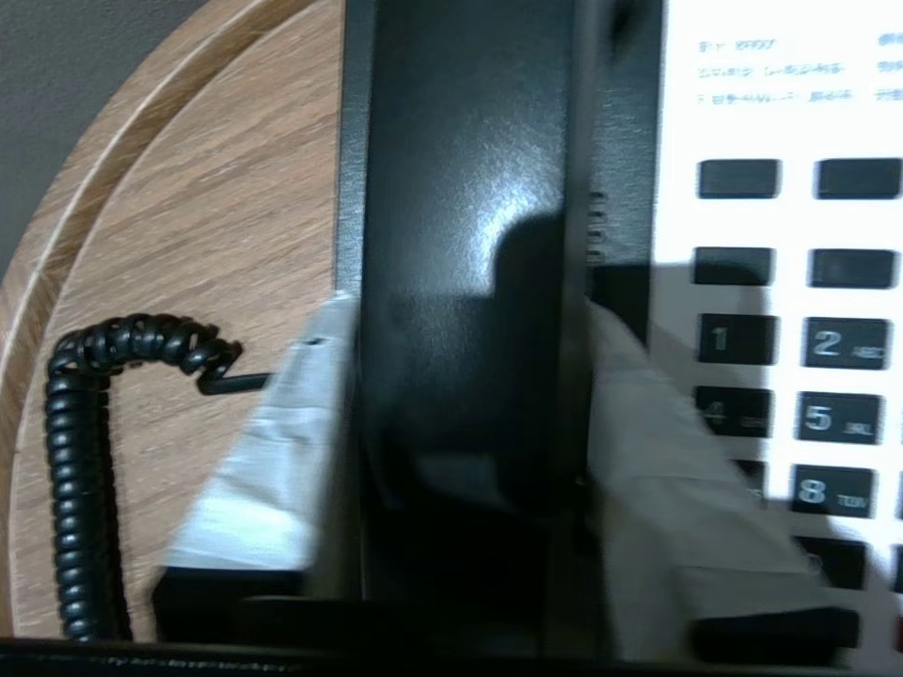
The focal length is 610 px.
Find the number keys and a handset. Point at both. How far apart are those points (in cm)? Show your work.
Number keys: at (837, 419), depth ≈ 12.1 cm
Handset: at (470, 207), depth ≈ 9.2 cm
Offset in the image plane ≈ 8.4 cm
Depth offset = 12.1 − 9.2 = 2.9 cm
Straight-line distance = √(offset in the image plane² + depth offset²) = √(8.4² + 2.9²) = 8.9 cm
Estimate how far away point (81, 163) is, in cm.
20.0
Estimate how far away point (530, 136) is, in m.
0.089
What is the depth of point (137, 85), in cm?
19.7
